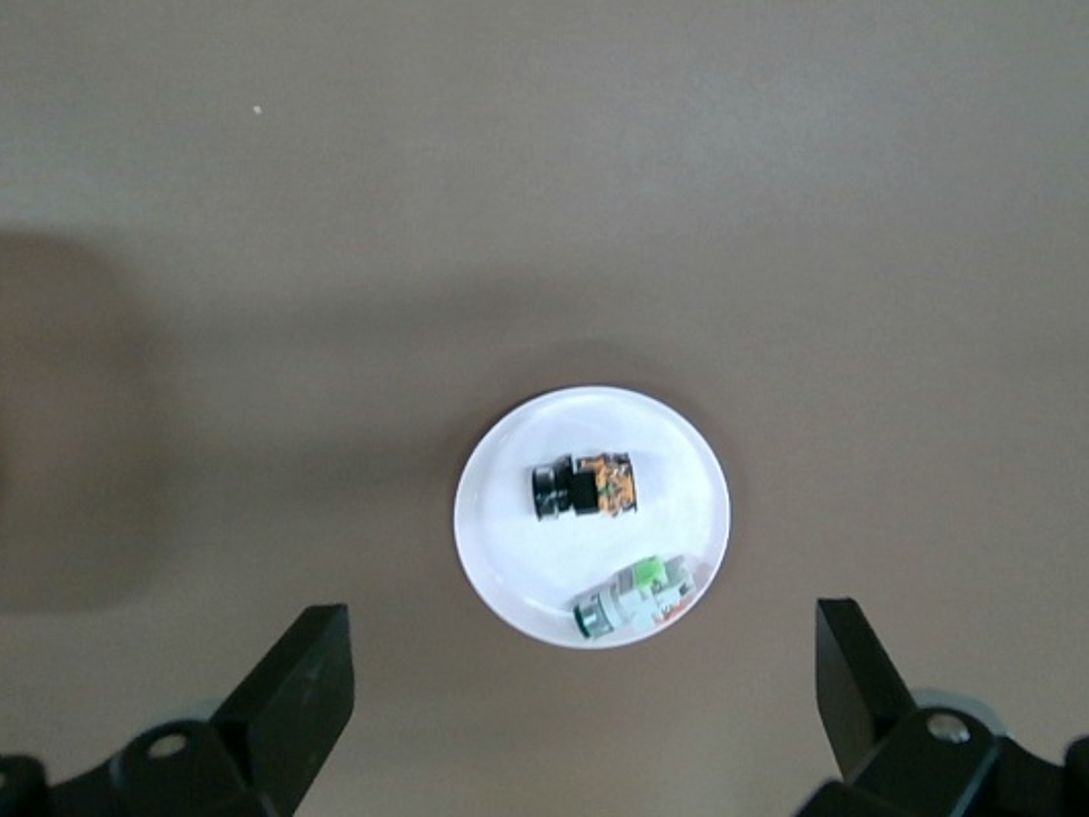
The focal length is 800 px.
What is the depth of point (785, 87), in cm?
51.1
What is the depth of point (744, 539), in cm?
55.9
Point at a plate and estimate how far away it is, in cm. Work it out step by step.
Location: (529, 566)
Edges: (455, 518), (729, 518)
Size in pixels = 729 − 455 = 274 px
Physical size ≈ 18.6 cm
Distance = focal length × physical size / size in pixels = 800 × 18.6 / 274 = 54.3 cm
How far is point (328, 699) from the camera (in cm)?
13.9
